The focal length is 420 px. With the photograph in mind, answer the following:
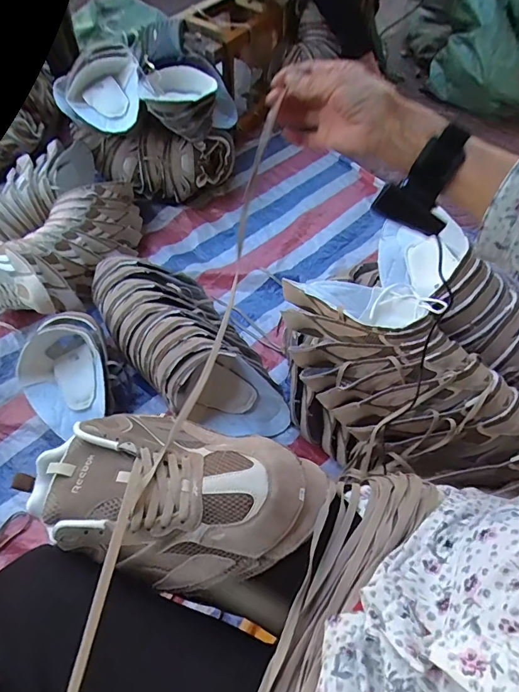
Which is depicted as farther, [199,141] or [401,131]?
[199,141]

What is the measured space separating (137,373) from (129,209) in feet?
1.63

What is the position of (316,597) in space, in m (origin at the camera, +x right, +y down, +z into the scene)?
(0.047, 0.211, 0.353)

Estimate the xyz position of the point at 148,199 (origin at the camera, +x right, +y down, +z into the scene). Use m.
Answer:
(-0.344, -0.456, 1.299)

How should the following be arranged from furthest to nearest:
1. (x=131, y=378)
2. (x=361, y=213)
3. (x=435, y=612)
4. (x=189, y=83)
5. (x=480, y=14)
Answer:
(x=480, y=14)
(x=361, y=213)
(x=189, y=83)
(x=131, y=378)
(x=435, y=612)

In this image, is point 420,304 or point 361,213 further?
point 361,213

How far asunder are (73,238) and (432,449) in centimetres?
92.2

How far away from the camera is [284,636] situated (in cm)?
34.0

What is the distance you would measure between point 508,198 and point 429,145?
85 millimetres

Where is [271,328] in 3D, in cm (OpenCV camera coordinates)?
(3.0, -4.5, 105.0)

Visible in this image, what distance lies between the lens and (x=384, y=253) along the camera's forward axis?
90.0 cm

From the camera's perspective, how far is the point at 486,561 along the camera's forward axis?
259 millimetres

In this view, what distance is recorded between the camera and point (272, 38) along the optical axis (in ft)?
4.91

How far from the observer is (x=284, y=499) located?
0.36 metres

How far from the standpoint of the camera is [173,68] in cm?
116.1

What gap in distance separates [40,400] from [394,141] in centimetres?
82.1

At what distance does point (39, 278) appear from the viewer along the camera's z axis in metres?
0.94

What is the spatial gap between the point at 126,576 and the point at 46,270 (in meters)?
0.79

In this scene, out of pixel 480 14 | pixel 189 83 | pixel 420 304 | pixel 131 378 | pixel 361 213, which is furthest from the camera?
pixel 480 14

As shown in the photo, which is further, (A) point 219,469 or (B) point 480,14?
(B) point 480,14

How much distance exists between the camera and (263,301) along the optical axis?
3.692 feet

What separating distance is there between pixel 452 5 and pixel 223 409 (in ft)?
7.63

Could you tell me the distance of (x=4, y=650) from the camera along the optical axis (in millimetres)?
326
